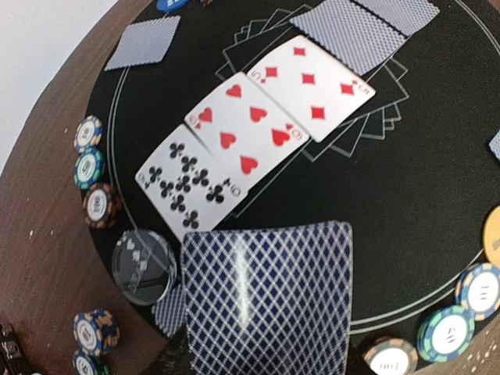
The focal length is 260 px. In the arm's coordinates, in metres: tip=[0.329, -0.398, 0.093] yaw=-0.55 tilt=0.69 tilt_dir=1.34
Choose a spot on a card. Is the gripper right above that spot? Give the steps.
Card: pixel (244, 128)
Spot straight below the gripper: (259, 331)
Error right in the picture ~ -0.030 m
Error up in the picture ~ 0.121 m
Picture right, in the arm's axes = (cos(yaw), sin(yaw)) = (cos(-0.55), sin(-0.55)) = (0.853, -0.523)
Picture up, in the arm's axes = (-sin(yaw), cos(yaw)) = (0.523, 0.853)
Move = error right * picture right + error up * picture up = -0.030 * (0.853, -0.523) + 0.121 * (0.523, 0.853) = (0.038, 0.119) m
Target = tip + move = (0.329, -0.398) + (0.038, 0.119) = (0.367, -0.279) m
Length of the move = sqrt(0.038**2 + 0.119**2) = 0.125 m
Lined up (within 0.02 m)? 0.125 >= 0.02, so no
